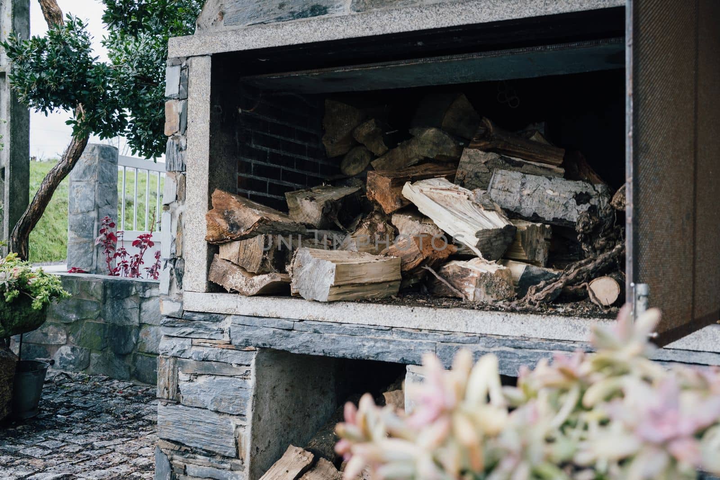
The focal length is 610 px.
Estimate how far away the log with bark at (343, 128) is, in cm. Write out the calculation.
Edge pixels: (334, 100), (334, 157)
Physical size: about 38.4 cm
Size in the image = 157 - 100 = 57 px
Depth = focal length * physical size / size in the image = 610 * 38.4 / 57 = 410.9 cm
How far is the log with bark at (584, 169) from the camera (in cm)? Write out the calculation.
Edge pixels: (568, 150), (594, 184)
Physical size: about 25.9 cm
Size in the image = sqrt((594 - 568)^2 + (184 - 150)^2) = 43 px
Depth = focal length * physical size / size in the image = 610 * 25.9 / 43 = 367.4 cm
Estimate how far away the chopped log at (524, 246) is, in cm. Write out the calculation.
Edge pixels: (504, 253), (547, 262)
Physical size: about 23.7 cm
Size in the image = sqrt((547 - 504)^2 + (262 - 253)^2) = 44 px
Depth = focal length * physical size / size in the image = 610 * 23.7 / 44 = 328.6 cm
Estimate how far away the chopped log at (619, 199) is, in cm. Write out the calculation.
Edge pixels: (623, 184), (623, 211)
Physical size: about 13.9 cm
Size in the image = 211 - 184 = 27 px
Depth = focal length * physical size / size in the image = 610 * 13.9 / 27 = 314.0 cm
